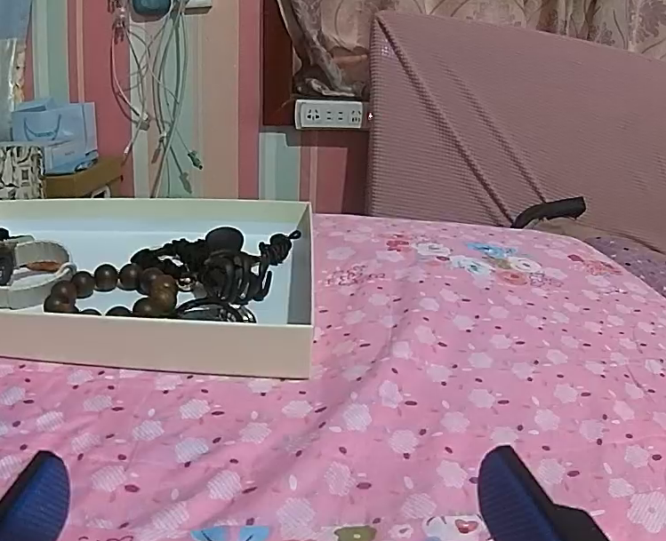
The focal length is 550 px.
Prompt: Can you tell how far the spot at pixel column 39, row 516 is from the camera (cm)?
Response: 8.5 centimeters

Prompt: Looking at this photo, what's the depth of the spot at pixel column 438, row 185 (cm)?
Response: 107.7 centimeters

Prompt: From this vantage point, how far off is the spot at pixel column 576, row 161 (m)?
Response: 1.092 meters

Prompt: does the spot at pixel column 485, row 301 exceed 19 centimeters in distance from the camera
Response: Yes

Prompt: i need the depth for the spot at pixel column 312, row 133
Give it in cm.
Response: 116.6 centimeters

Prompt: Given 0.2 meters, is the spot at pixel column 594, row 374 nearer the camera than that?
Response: No

